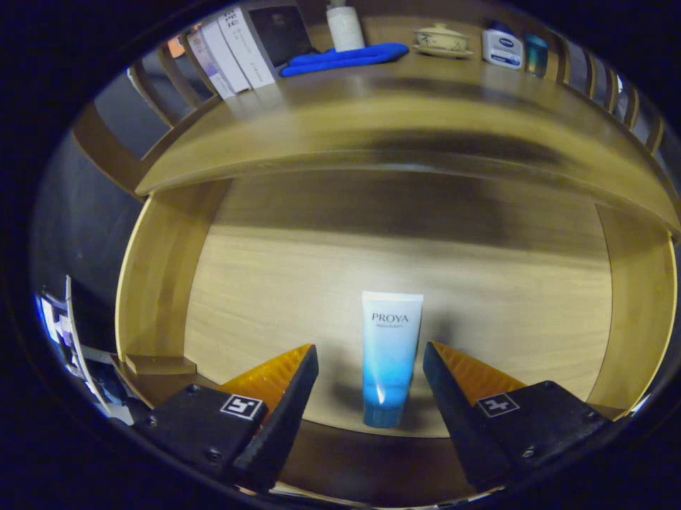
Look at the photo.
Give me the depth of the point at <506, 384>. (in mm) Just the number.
67
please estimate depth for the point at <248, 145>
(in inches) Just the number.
4.3
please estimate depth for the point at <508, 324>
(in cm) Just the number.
13.6
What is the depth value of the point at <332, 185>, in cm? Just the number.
23.4
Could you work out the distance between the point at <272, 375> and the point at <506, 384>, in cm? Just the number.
11.6
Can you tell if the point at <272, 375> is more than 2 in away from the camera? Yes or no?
Yes
